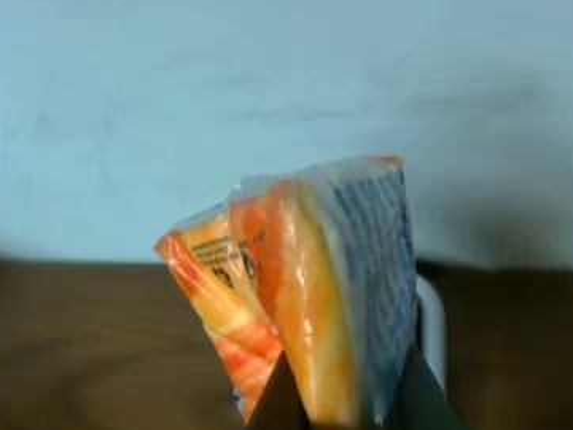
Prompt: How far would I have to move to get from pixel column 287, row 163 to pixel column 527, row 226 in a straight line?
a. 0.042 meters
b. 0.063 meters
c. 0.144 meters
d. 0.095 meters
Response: c.

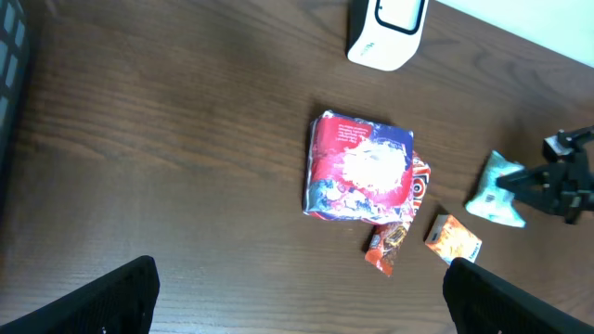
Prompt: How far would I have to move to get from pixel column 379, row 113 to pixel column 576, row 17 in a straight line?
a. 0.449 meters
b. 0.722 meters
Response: a.

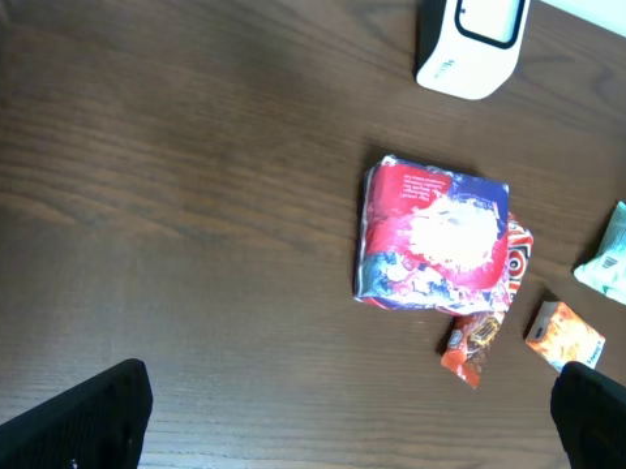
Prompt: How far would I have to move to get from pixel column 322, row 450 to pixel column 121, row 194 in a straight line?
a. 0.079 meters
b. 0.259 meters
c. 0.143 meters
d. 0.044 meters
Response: b.

